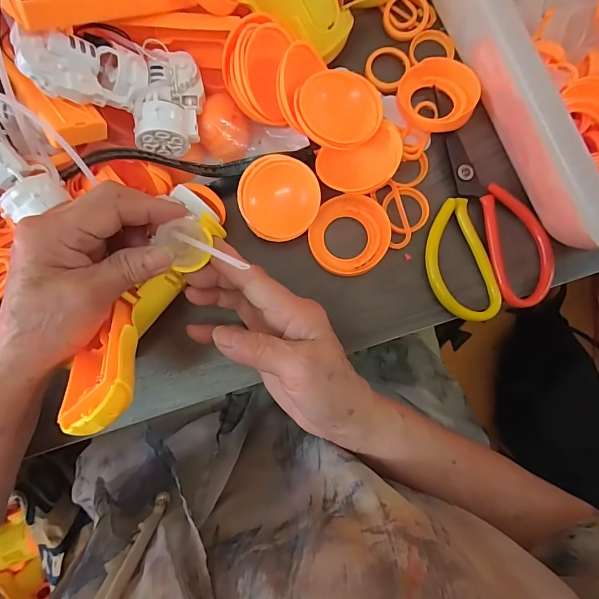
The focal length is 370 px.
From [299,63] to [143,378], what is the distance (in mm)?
244

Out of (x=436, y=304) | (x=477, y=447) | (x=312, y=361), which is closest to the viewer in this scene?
(x=312, y=361)

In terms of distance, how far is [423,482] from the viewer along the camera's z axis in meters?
0.233

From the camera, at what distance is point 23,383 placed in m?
0.201

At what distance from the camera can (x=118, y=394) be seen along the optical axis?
18.0cm

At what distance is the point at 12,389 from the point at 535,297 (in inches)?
13.16

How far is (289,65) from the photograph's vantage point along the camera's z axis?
24.1 centimetres

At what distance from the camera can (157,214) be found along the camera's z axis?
0.214 metres

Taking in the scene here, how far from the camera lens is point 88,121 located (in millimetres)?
229

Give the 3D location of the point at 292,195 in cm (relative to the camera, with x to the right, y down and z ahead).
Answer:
(-0.5, -7.2, 26.1)

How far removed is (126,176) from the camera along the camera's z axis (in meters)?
0.280

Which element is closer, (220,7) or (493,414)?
(220,7)

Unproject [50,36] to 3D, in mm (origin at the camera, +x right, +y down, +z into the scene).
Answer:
(-138, -146, 208)

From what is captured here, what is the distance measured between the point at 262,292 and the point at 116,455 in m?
0.266

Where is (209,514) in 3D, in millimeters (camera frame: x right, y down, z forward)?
(-57, 136, 237)

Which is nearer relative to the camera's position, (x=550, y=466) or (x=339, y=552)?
(x=339, y=552)

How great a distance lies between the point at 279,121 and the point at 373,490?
243mm

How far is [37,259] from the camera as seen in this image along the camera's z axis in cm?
18.3

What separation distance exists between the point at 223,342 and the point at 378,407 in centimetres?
10.4

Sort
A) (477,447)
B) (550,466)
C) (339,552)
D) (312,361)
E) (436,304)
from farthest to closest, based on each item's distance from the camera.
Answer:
(550,466)
(436,304)
(477,447)
(312,361)
(339,552)

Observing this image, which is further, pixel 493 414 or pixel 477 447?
pixel 493 414

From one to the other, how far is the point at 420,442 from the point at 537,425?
0.349 meters

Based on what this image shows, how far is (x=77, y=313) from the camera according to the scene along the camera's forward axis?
19.1 centimetres
